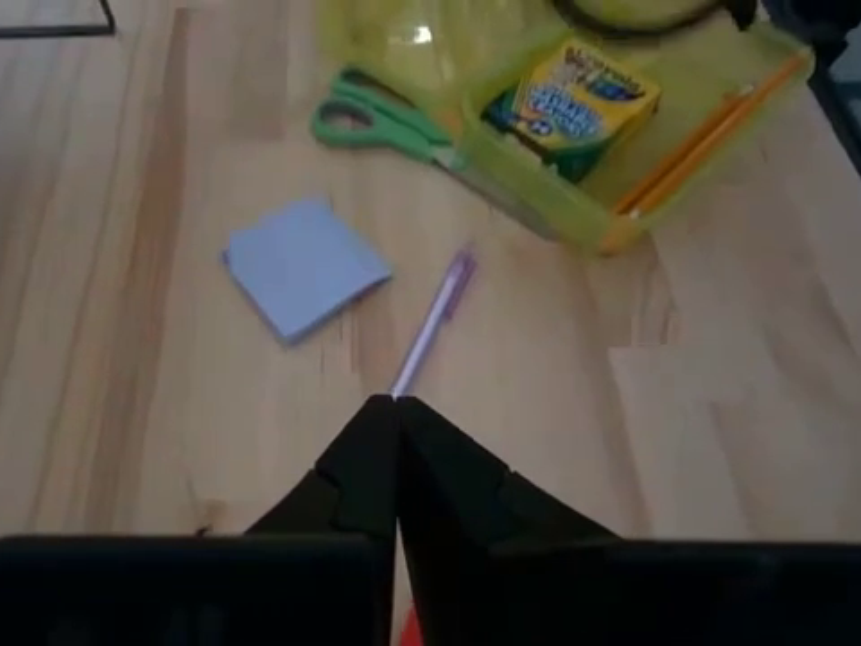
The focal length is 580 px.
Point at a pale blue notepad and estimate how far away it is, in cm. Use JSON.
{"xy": [302, 262], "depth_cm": 33.9}
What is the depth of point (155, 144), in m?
0.395
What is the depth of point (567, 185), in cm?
34.0
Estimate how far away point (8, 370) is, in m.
0.316
